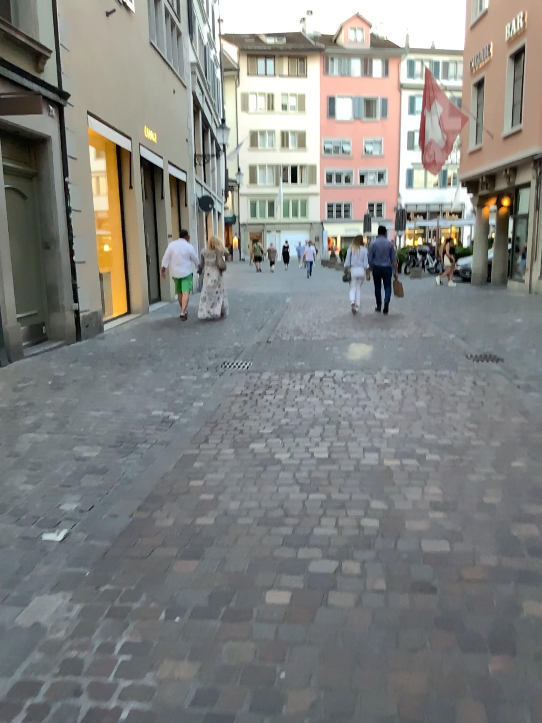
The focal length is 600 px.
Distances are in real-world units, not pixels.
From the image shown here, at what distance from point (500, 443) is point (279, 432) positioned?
147 centimetres

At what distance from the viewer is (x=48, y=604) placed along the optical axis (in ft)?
7.51

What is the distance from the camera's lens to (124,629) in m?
2.10

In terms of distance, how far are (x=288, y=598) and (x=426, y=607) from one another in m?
0.50

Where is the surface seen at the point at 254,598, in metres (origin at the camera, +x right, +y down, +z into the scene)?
(-0.06, 0.92, 2.25)

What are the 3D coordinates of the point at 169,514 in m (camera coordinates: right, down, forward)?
(-0.51, 0.82, 3.07)

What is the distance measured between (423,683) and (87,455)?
273cm

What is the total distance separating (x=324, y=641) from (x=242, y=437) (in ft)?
7.45

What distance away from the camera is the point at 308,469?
3586 mm

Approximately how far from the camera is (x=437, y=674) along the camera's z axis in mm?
1821

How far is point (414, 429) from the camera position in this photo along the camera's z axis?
4.19 m

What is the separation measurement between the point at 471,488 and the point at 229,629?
1.69 metres

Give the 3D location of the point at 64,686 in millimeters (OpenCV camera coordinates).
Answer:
(-623, 1011, 1829)

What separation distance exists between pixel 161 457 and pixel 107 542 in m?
1.14

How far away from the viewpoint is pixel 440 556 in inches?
99.5

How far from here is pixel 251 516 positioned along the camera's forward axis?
2.98 metres

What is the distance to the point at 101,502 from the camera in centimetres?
323

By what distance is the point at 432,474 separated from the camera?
11.3 ft
